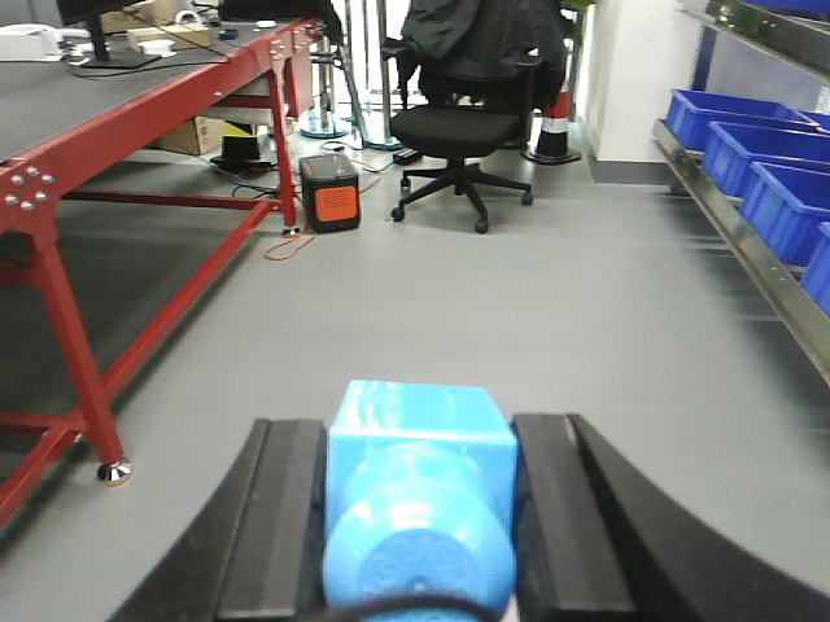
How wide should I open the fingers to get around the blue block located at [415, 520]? 0.03 meters
